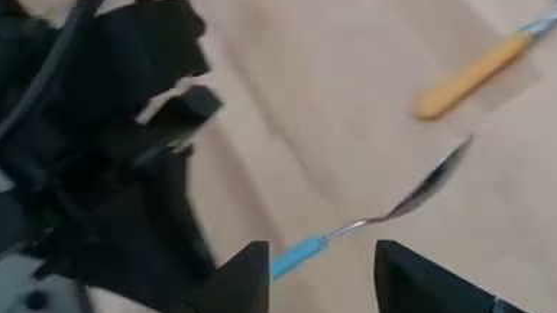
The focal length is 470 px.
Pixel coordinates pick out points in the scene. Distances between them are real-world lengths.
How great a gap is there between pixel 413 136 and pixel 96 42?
266 millimetres

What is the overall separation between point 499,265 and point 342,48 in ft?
0.735

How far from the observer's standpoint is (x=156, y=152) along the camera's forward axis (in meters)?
0.222

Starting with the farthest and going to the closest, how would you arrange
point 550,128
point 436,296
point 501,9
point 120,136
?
point 501,9, point 550,128, point 120,136, point 436,296

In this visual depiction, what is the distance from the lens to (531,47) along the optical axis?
362 millimetres

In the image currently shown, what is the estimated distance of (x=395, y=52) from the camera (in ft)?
1.324

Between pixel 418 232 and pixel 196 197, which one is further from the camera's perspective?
pixel 196 197

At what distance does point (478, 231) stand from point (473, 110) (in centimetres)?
9.4

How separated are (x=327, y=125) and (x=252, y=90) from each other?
8.7cm

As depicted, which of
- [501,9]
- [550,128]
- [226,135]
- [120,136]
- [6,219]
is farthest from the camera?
[226,135]

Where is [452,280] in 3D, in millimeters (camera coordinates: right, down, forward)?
(31, 22, 81)

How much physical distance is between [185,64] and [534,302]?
0.886 feet

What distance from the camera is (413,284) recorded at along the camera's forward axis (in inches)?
3.19

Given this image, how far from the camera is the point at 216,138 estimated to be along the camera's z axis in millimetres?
443

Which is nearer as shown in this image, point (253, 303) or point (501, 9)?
point (253, 303)

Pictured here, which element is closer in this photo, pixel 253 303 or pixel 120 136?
pixel 253 303

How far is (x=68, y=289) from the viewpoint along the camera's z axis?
4.816ft

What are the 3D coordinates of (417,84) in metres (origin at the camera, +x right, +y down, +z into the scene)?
(0.114, -0.058, 0.386)

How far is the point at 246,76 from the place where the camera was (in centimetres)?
45.5

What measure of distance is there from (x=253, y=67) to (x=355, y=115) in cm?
11.7

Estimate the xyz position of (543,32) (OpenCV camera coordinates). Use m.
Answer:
(0.204, -0.095, 0.363)

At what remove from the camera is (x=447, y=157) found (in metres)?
0.357

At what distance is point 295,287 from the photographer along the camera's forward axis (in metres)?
0.366
